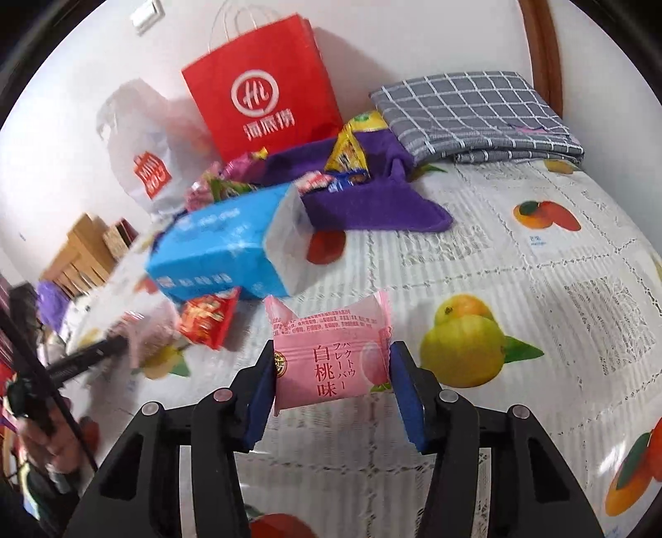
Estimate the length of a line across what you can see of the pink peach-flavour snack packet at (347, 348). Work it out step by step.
True size ≈ 5.1 cm
Edge pixels: (275, 355), (389, 345)
Size in pixels = √((389 − 275)² + (355 − 345)²) = 114 px
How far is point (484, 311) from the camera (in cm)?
14.4
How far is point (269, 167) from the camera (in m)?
0.41
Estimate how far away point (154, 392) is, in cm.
16.2
